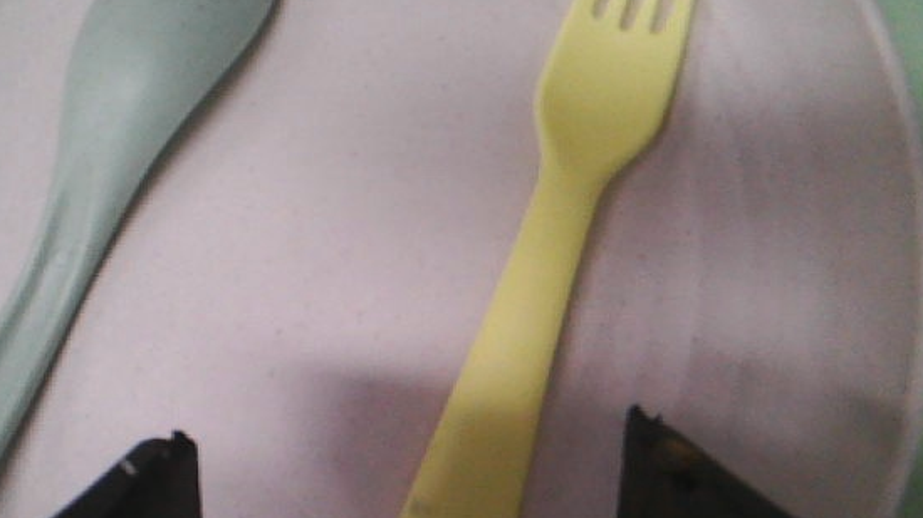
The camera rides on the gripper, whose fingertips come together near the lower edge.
Query: Find the left/right offset of the plate near (363, 305) relative to the tips of the gripper. Report lengths in mm.
Result: That's 9 millimetres to the left.
Query: In the approach direction, what's the distance between the fingertips and the plate near (363, 305) (mm)?
Result: 60 millimetres forward.
Query: In the tool frame, where vertically is the plate near (363, 305) compared with the gripper's line of pointing (mm)?
Result: 3 millimetres up relative to the gripper axis.
